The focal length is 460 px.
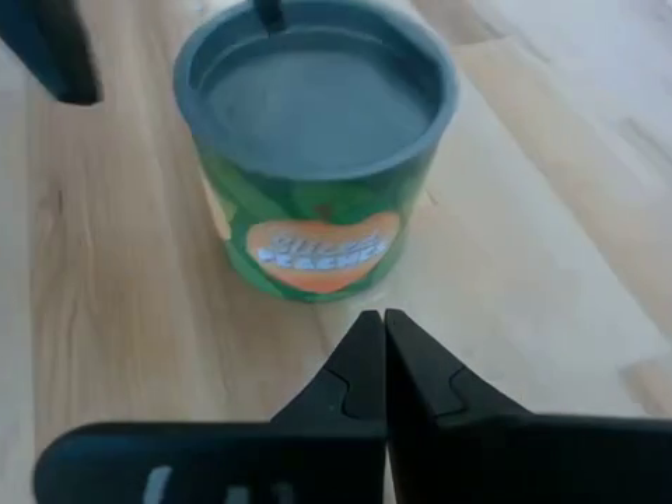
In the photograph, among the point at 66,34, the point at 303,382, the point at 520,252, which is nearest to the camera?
the point at 66,34

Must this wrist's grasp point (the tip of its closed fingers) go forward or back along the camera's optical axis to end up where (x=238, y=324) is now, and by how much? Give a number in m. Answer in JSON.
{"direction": "forward", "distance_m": 0.026}

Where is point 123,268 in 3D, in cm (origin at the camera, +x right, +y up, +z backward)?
(-6.8, -0.5, -14.3)

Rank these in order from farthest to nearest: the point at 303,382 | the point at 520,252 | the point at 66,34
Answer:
the point at 520,252 → the point at 303,382 → the point at 66,34

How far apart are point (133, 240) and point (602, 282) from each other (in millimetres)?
157

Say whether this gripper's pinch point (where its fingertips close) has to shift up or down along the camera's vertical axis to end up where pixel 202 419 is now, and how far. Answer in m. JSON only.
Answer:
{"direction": "down", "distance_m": 0.025}

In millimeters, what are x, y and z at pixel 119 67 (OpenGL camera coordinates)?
(-94, 80, -194)

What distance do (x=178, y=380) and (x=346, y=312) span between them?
5.2 cm

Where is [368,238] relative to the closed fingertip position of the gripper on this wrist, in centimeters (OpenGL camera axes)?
(0.0, 2.3, -0.8)

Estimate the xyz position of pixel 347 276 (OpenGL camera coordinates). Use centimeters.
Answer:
(0.3, -0.7, -13.0)

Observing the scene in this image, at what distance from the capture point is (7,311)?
133 millimetres

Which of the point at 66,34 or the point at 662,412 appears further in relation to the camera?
the point at 662,412

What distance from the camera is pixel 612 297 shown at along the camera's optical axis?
0.148m

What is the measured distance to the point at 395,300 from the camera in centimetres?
14.3

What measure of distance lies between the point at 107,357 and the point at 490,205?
13.6 cm

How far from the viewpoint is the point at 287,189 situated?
98mm

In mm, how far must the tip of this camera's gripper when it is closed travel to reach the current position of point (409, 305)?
36

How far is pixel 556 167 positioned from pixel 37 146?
0.655 ft

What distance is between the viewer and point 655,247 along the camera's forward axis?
0.160 metres

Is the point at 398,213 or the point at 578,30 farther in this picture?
the point at 578,30

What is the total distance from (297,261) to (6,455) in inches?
3.54

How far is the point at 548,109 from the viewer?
0.196m

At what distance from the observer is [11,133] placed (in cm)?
17.0

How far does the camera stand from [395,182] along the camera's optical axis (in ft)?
0.341

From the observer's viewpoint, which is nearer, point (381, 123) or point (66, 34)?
point (66, 34)

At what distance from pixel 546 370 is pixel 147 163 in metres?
0.152

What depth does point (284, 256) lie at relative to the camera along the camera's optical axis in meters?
0.120
